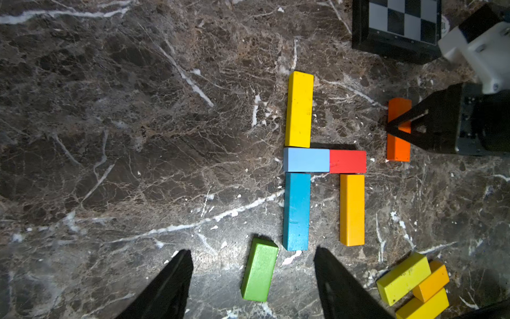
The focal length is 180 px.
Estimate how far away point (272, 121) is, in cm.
23.5
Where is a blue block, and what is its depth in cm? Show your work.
Position in the image: (296, 216)
Edges: (284, 211), (309, 212)
Apparent size = √((309 - 284)² + (212 - 211)²) = 25 px
Physical size ≈ 3.2 cm
Depth = focal length × physical size / apparent size = 180 × 3.2 / 25 = 23.0 cm
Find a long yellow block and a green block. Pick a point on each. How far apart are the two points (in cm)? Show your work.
Long yellow block: pixel (298, 131), depth ≈ 22.8 cm
Green block: pixel (255, 285), depth ≈ 20.9 cm
Gap in the image plane ≈ 17.9 cm
Depth gap = 22.8 - 20.9 = 1.9 cm
Distance = √(gap in the image plane² + depth gap²) = √(17.9² + 1.9²) = 18.0 cm
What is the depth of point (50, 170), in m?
0.176
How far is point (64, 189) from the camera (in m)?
0.178
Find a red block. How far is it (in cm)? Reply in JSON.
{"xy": [348, 162], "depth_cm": 24.4}
